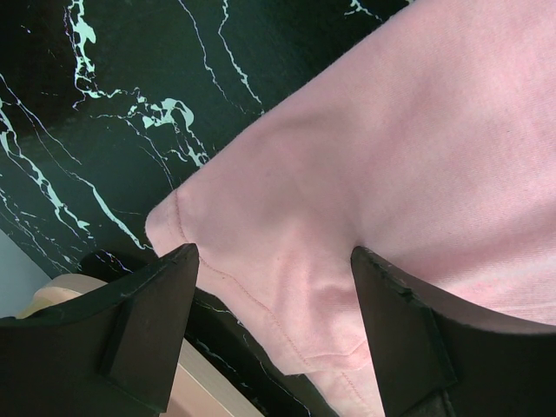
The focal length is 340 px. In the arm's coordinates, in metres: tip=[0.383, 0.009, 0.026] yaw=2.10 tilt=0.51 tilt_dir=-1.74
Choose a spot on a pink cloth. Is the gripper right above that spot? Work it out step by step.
Pink cloth: pixel (412, 154)
Spot straight below the gripper: (280, 247)
Offset right in the image ≈ 0.046 m
Offset up in the image ≈ 0.052 m
Image right, in the arm's axes = (cos(yaw), sin(yaw)) = (cos(2.10), sin(2.10)) = (-0.505, 0.863)
Image up, in the arm's axes = (-sin(yaw), cos(yaw)) = (-0.863, -0.505)
Move = offset right × image right + offset up × image up = 0.046 × (-0.505, 0.863) + 0.052 × (-0.863, -0.505) = (-0.068, 0.013) m
Goal = tip + move = (0.383, 0.009) + (-0.068, 0.013) = (0.315, 0.022) m
Distance to move = √((-0.068)² + 0.013²) = 0.069 m
Lined up (within 0.02 m)? 0.069 ≥ 0.02, so no
